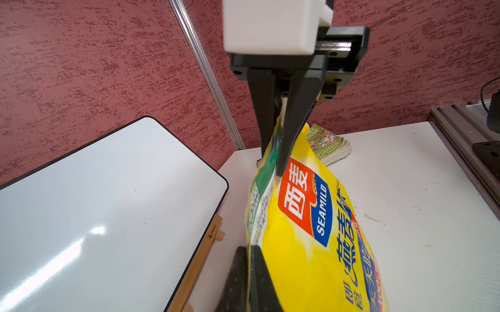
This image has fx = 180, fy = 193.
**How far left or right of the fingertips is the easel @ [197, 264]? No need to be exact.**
Around 10 centimeters to the left.

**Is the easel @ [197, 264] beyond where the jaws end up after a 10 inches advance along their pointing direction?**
nope

